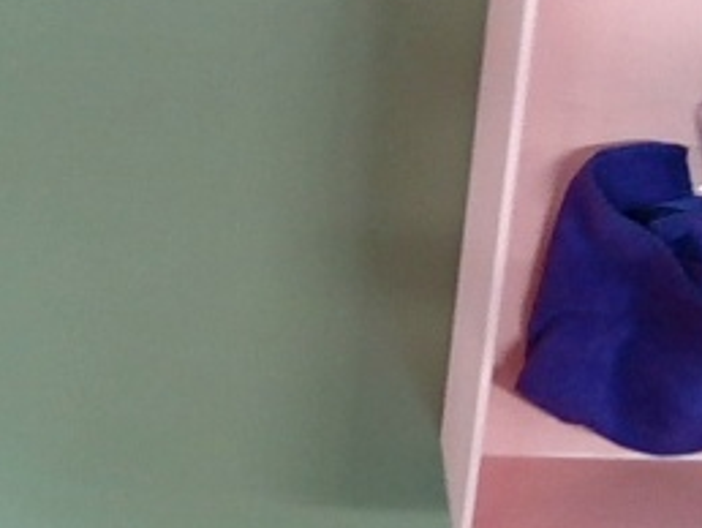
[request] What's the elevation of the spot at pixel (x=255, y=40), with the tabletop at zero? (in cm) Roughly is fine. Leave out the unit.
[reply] 0
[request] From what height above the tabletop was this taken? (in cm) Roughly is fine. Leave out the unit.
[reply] 47
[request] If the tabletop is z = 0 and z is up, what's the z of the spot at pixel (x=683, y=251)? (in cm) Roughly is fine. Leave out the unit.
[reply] 3
